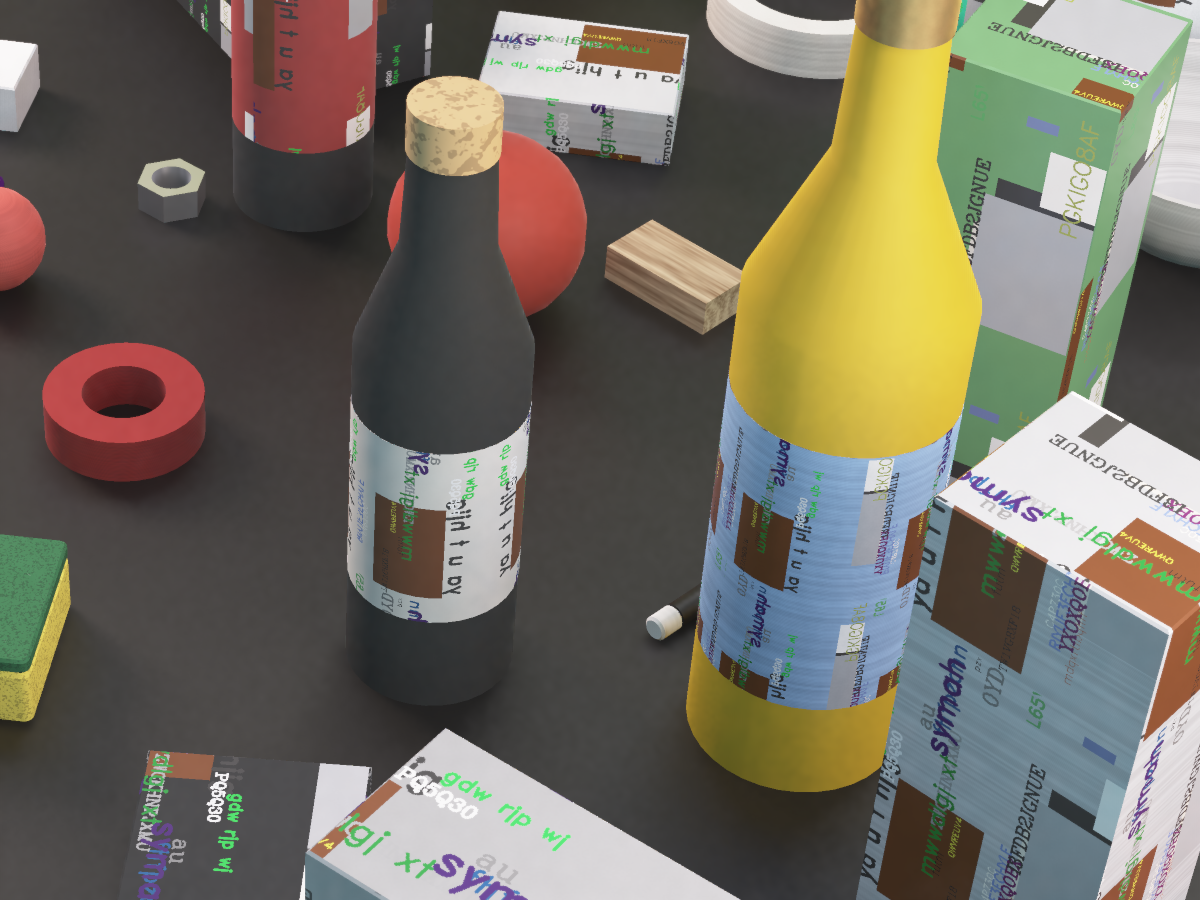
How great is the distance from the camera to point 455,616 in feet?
3.217

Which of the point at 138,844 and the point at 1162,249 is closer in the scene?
the point at 138,844

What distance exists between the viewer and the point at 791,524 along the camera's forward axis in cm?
91.4

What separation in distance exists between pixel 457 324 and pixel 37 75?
0.443m

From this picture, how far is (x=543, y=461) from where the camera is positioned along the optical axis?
1113 mm

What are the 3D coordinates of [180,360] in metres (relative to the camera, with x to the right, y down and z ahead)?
(-0.163, -0.035, 1.115)

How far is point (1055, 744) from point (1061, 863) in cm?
4.2

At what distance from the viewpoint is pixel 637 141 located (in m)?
1.269

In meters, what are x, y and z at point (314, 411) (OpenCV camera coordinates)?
(-0.112, -0.015, 1.127)

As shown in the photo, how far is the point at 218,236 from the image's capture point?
1.211 metres

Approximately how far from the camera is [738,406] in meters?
0.909

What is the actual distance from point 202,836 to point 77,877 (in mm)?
50

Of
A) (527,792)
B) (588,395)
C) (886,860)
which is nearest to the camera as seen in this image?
(527,792)

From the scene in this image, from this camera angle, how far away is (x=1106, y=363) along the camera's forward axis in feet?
3.676

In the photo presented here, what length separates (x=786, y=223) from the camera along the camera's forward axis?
2.882 ft

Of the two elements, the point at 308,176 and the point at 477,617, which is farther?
the point at 308,176

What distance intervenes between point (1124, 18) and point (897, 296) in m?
0.220
